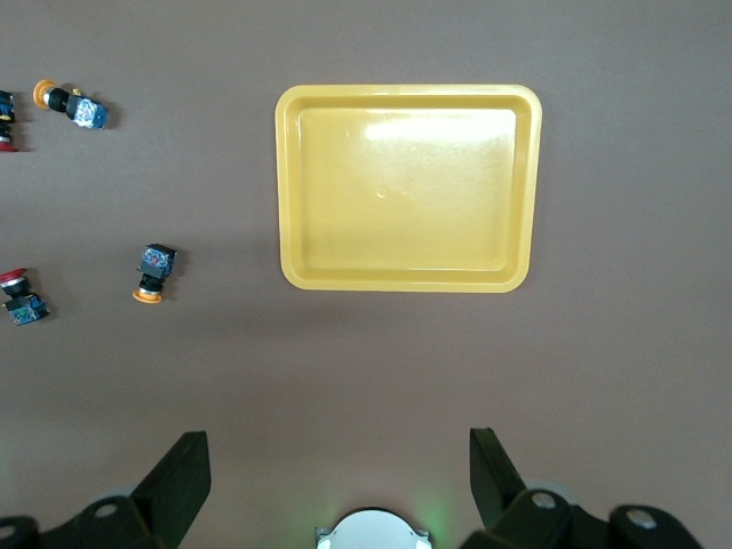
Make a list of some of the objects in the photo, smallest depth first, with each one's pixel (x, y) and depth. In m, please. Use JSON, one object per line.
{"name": "small toy figure", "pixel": [86, 112], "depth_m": 0.570}
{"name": "yellow plastic tray", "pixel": [391, 187], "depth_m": 0.596}
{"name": "small toy figure", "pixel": [156, 265], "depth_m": 0.612}
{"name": "small toy figure", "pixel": [24, 305], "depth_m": 0.643}

